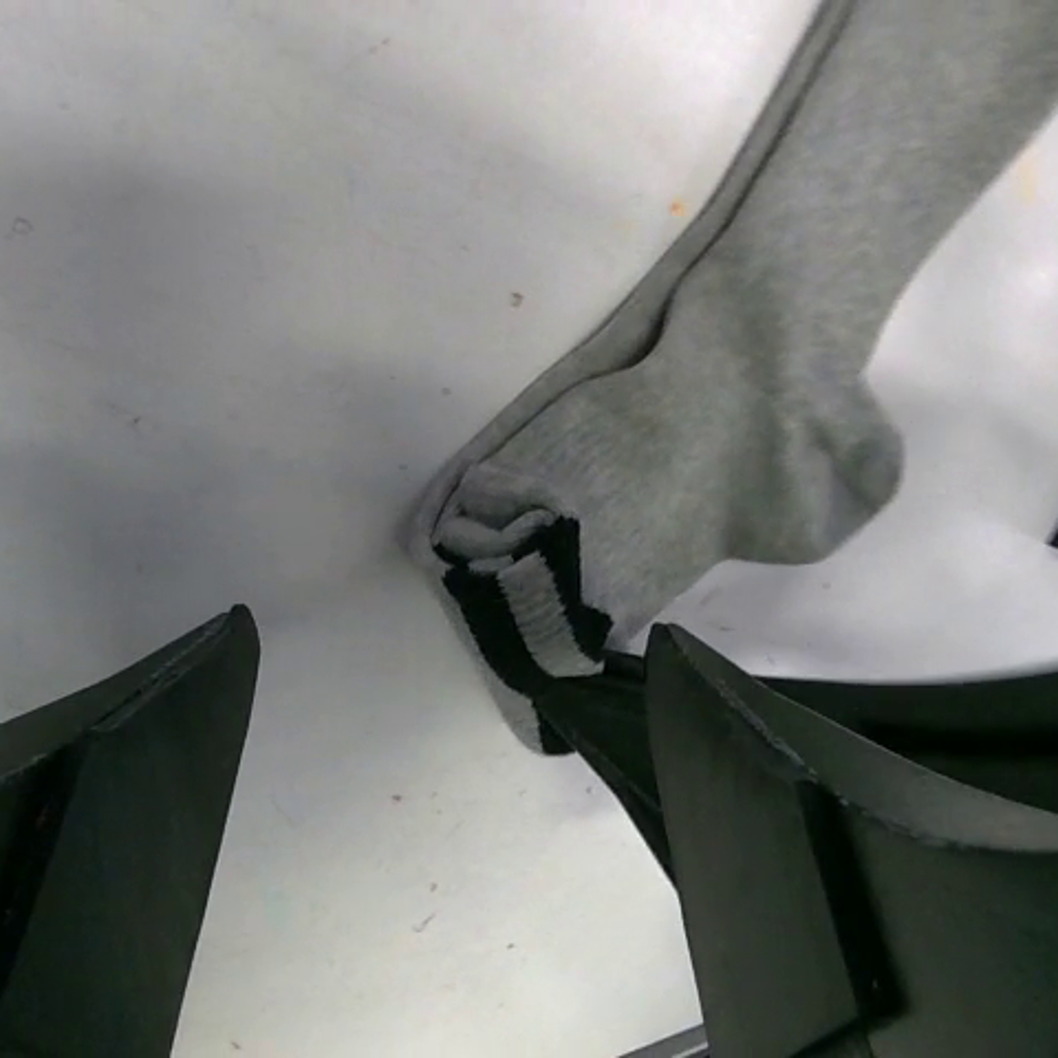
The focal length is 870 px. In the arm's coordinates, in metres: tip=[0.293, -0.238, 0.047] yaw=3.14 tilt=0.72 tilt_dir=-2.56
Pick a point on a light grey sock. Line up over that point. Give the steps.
Light grey sock: at (710, 430)
Where the gripper would land: (348, 548)
Error right in the image ≈ 0.101 m
Error up in the image ≈ 0.004 m
Image right, in the arm's axes = (cos(yaw), sin(yaw)) = (cos(3.14), sin(3.14)) = (-1.000, 0.002)
Image up, in the arm's axes = (-sin(yaw), cos(yaw)) = (-0.002, -1.000)
Move = error right × image right + error up × image up = 0.101 × (-1.000, 0.002) + 0.004 × (-0.002, -1.000) = (-0.101, -0.004) m
New position = tip + move = (0.293, -0.238) + (-0.101, -0.004) = (0.192, -0.242) m
Length of the move = √((-0.101)² + (-0.004)²) = 0.101 m
Already lined up (within 0.02 m)? 0.101 ≥ 0.02, so no
